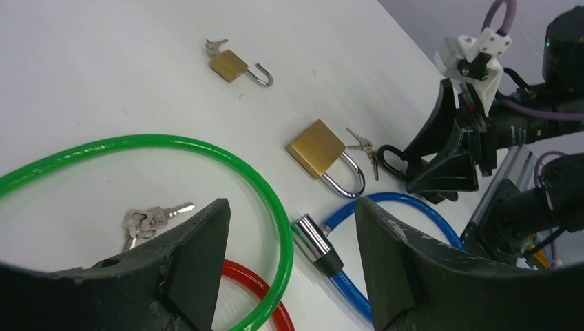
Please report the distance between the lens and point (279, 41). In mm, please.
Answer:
431 mm from the camera.
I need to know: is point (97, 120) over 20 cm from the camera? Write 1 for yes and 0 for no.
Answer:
1
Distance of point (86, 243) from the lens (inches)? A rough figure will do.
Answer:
It's 8 in away.
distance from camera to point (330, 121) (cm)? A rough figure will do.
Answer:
Roughly 40 cm.
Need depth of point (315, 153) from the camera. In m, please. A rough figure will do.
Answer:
About 0.33 m.
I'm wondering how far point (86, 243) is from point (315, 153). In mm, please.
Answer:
222 mm
